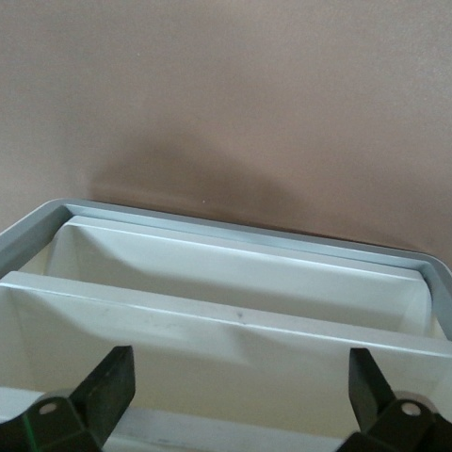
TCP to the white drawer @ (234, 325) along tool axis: 0.025 m
